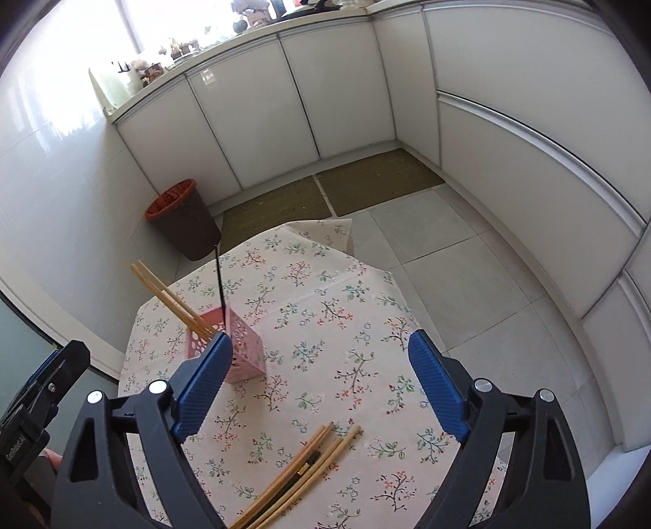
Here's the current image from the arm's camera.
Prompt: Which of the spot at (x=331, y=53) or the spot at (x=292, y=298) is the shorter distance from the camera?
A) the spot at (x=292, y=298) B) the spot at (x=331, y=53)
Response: A) the spot at (x=292, y=298)

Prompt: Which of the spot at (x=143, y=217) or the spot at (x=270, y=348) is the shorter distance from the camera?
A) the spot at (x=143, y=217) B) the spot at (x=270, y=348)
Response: B) the spot at (x=270, y=348)

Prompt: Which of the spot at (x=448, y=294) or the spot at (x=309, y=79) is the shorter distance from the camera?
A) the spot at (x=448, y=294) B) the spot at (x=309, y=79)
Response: A) the spot at (x=448, y=294)

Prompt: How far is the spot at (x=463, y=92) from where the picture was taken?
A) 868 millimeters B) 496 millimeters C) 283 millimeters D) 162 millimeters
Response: B) 496 millimeters

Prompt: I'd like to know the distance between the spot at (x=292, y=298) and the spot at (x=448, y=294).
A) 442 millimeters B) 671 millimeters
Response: A) 442 millimeters

